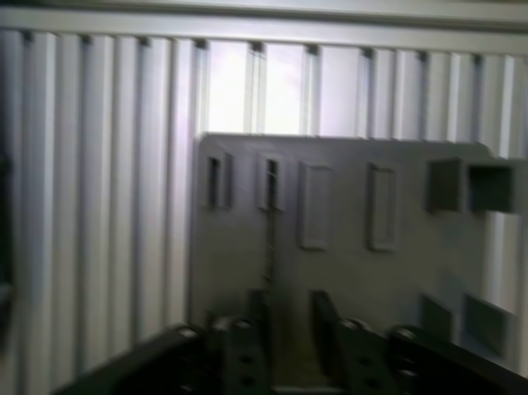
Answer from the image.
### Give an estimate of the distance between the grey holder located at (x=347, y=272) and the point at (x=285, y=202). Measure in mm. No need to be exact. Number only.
65

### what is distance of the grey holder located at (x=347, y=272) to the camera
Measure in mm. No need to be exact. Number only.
225

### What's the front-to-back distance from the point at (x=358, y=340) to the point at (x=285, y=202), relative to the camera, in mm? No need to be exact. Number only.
127

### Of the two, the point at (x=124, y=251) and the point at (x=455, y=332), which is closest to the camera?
point at (x=455, y=332)

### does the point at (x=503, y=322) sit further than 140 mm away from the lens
Yes.

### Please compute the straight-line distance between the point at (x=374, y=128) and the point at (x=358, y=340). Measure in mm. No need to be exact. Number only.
172

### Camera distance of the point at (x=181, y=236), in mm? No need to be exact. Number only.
229

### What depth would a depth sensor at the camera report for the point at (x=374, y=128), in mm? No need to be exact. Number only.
231

